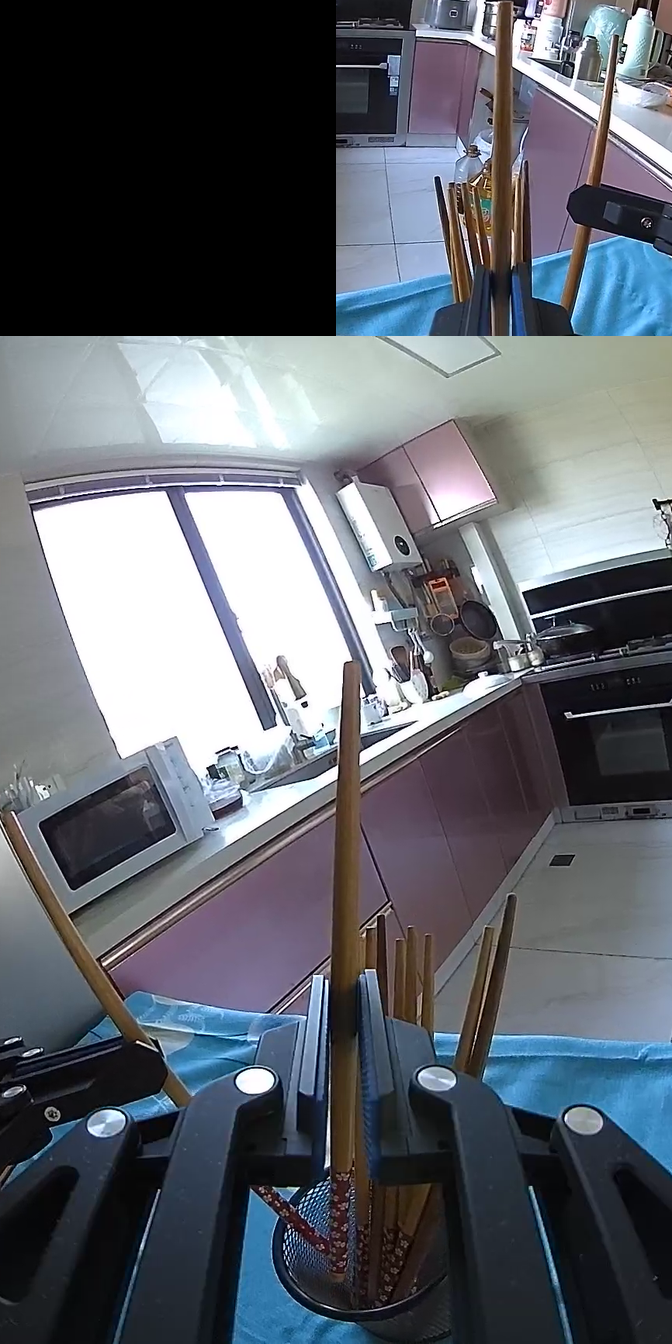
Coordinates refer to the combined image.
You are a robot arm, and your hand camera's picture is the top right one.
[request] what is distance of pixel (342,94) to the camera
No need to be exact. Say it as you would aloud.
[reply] seven feet
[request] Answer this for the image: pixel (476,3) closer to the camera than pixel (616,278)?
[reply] no
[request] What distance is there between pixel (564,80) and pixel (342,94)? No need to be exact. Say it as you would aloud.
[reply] five feet
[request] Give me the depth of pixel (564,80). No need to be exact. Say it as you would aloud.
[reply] four feet
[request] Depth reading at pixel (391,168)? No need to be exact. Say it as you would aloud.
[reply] seven feet
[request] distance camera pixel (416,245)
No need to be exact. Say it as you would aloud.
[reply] five feet
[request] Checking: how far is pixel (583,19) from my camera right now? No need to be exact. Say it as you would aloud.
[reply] five feet
